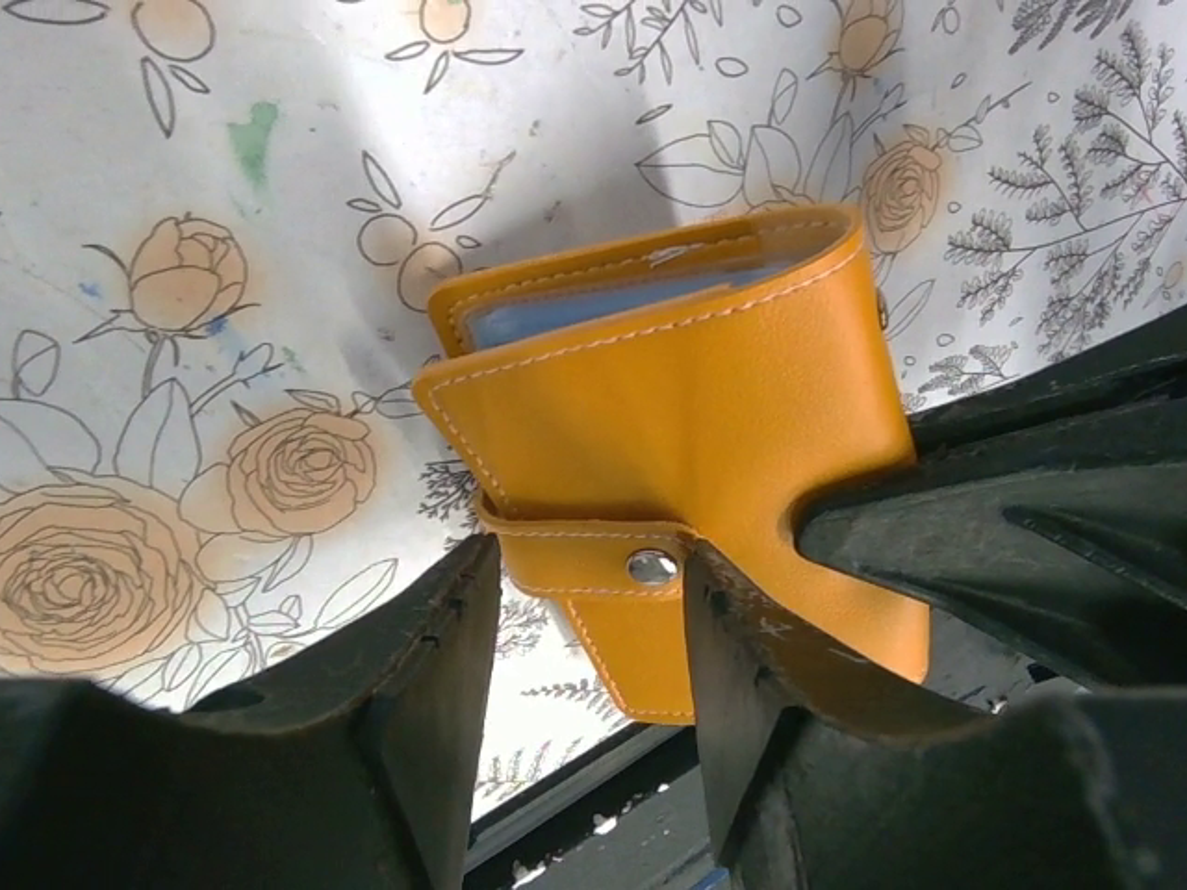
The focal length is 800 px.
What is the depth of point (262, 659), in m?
0.16
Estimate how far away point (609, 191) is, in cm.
15.1
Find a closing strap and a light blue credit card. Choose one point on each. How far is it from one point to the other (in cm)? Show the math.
Closing strap: pixel (579, 553), depth ≈ 15.0 cm
Light blue credit card: pixel (607, 303), depth ≈ 12.9 cm
Difference in the image plane ≈ 4.3 cm
Depth difference = 15.0 - 12.9 = 2.1 cm
Distance = sqrt(difference in the image plane^2 + depth difference^2) = sqrt(4.3^2 + 2.1^2) = 4.8 cm
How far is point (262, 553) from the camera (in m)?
0.15
